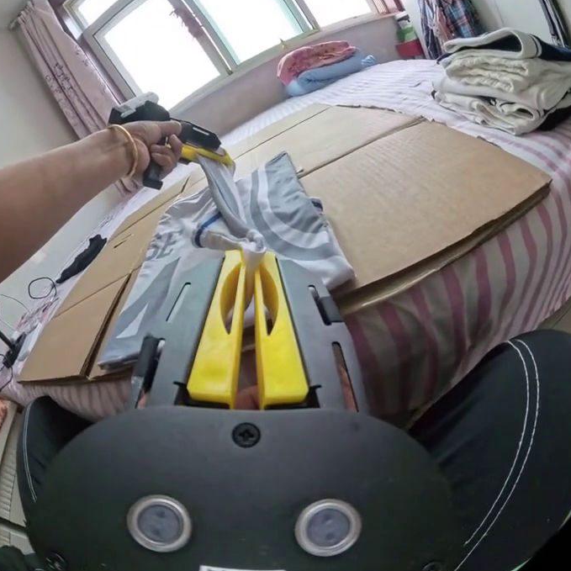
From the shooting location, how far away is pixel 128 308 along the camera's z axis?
1.754 feet

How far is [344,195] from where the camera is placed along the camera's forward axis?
1.457 feet

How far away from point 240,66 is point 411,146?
3.59 m

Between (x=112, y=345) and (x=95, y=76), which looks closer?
(x=112, y=345)

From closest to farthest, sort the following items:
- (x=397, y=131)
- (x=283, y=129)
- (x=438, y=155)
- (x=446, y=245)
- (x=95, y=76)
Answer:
(x=446, y=245) < (x=438, y=155) < (x=397, y=131) < (x=283, y=129) < (x=95, y=76)

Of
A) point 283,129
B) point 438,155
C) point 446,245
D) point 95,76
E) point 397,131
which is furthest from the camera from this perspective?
point 95,76

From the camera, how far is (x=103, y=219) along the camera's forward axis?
242.5cm

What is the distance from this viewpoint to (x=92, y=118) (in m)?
2.08

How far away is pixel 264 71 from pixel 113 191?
2.79m

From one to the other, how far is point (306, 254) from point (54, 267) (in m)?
2.65

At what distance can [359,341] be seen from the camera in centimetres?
28.6

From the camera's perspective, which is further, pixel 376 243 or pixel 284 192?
pixel 284 192

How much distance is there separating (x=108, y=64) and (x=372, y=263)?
4668 millimetres

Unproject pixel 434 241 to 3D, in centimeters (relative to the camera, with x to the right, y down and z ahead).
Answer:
(20.2, -5.2, 28.7)

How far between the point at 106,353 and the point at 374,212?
625 millimetres

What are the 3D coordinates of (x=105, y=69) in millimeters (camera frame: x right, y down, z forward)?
(-2691, -3357, 1955)

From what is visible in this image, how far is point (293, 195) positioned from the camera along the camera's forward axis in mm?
470

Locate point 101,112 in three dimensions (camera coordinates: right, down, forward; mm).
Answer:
(-2526, -2418, 2074)

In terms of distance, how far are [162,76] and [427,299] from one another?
431.7cm

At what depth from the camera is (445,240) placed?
28.0cm

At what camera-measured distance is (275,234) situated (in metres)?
0.41

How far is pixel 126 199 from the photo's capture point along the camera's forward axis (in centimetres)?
265.3

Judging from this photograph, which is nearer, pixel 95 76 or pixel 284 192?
pixel 284 192
